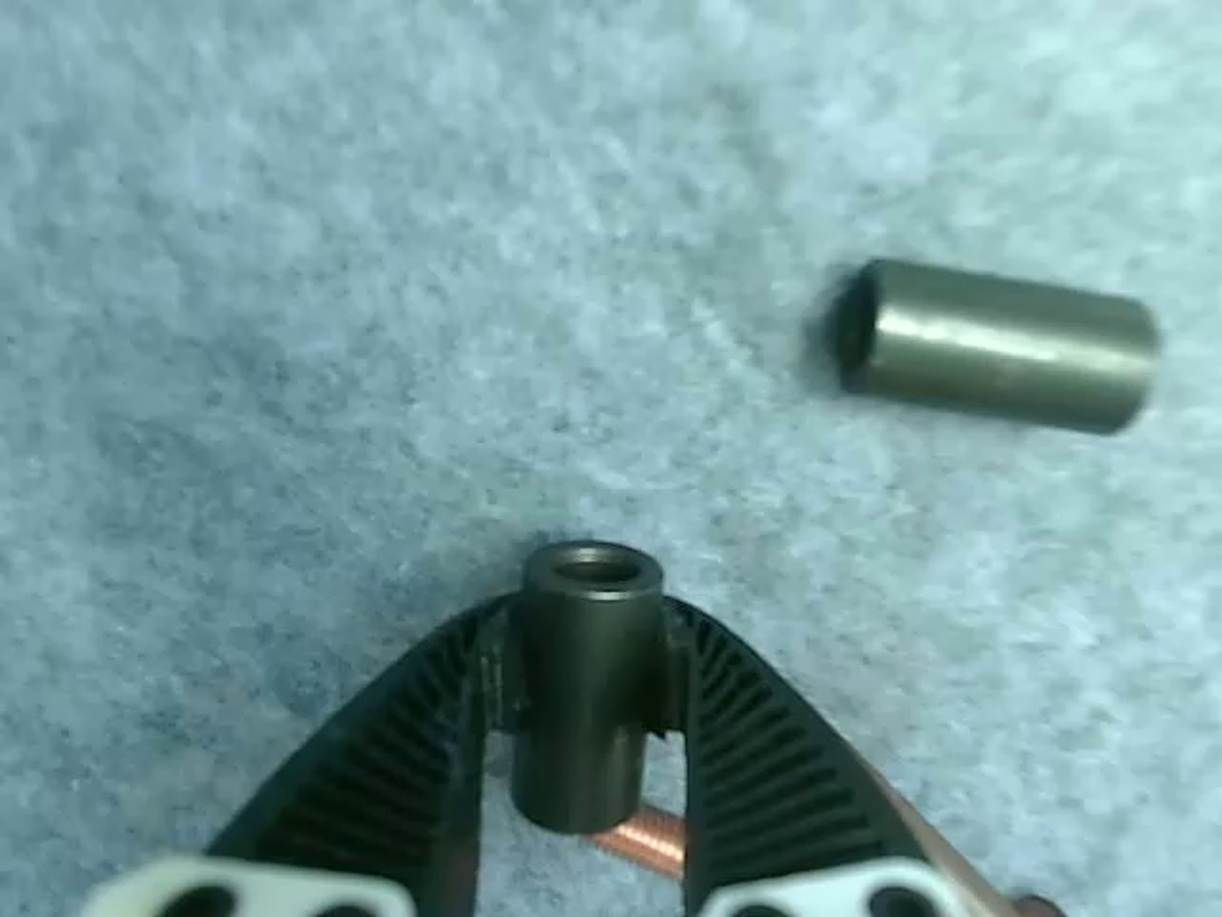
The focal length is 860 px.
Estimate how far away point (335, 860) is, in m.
0.074
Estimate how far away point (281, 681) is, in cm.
13.7
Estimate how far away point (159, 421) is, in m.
0.122
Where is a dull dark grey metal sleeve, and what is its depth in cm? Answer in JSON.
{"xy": [583, 688], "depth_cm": 10.7}
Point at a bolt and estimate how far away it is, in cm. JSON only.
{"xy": [642, 837], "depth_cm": 14.0}
